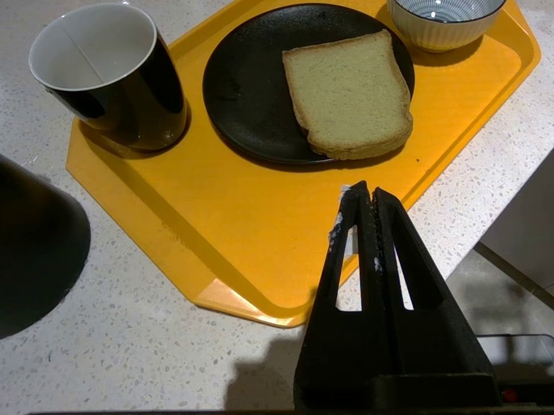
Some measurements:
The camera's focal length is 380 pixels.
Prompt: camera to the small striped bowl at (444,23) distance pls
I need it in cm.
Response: 33.2 cm

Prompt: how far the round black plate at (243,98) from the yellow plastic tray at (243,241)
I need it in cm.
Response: 14.3 cm

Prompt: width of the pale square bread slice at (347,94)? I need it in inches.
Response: 4.1 in

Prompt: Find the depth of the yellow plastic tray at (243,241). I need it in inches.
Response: 12.1 in

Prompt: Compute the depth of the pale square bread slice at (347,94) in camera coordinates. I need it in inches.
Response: 13.5 in

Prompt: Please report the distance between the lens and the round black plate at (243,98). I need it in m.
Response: 0.360 m

